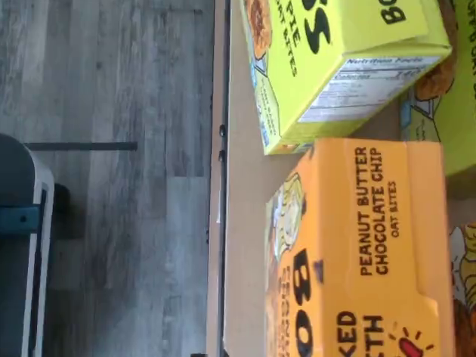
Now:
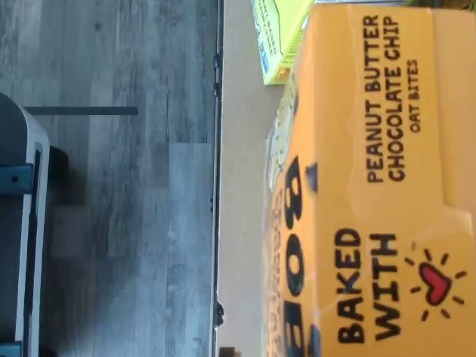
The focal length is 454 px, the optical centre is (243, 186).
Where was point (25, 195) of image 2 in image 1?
[31, 234]
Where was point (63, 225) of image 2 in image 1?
[62, 258]
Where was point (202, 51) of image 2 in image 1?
[199, 90]
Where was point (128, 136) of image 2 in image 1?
[127, 170]
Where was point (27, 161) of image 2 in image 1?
[34, 202]
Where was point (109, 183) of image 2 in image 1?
[108, 216]
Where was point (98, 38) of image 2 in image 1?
[99, 77]
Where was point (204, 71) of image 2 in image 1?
[200, 108]
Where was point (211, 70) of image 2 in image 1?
[207, 107]
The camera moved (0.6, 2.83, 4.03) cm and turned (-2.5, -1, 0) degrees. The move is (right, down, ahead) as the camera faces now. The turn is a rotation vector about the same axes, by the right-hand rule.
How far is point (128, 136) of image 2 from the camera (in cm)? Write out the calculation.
Match in image 1: (127, 170)
Lens distortion: small
With the camera's turn undone = (127, 170) rotated by (2.5, 1, 0) degrees = (135, 150)
Shift in y = 150 - 136 = 14 px
Pixels from centre = 150 - 186 = -36 px
Depth = (focal length × move down - pixels from centre × move ahead) / shift = (454 × 2.83 - (-36) × 4.03) / 14 = (1284.82 - (-145.08)) / 14 = 1429.9 / 14 = 102.1 cm
